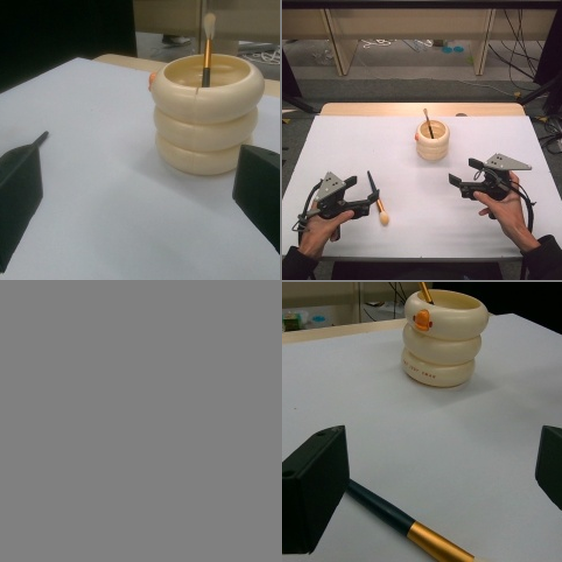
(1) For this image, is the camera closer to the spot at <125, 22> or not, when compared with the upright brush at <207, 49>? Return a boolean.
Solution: false
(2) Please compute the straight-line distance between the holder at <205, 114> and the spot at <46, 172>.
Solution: The 3D distance between the holder at <205, 114> and the spot at <46, 172> comes to 19.6 cm.
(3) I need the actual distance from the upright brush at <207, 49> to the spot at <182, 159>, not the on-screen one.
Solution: A straight line from the upright brush at <207, 49> to the spot at <182, 159> would be 11.8 cm long.
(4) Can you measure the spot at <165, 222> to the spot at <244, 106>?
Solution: The real-world distance between the spot at <165, 222> and the spot at <244, 106> is approximately 12.2 cm.
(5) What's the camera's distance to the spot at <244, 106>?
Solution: The spot at <244, 106> sits 22.5 cm from the camera.
